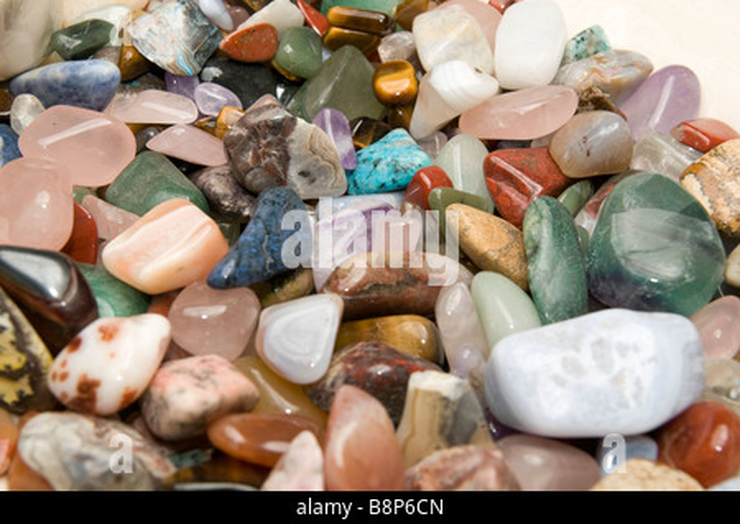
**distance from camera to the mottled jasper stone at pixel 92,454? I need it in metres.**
0.173m.

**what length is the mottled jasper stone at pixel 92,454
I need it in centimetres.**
It's 2.7cm long.

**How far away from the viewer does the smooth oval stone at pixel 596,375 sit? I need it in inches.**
That's 7.1in.

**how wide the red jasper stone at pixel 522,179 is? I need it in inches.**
Just about 0.7in.

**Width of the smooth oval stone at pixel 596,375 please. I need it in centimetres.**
Somewhere near 2.1cm.

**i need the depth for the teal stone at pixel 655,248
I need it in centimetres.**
20.2cm, roughly.

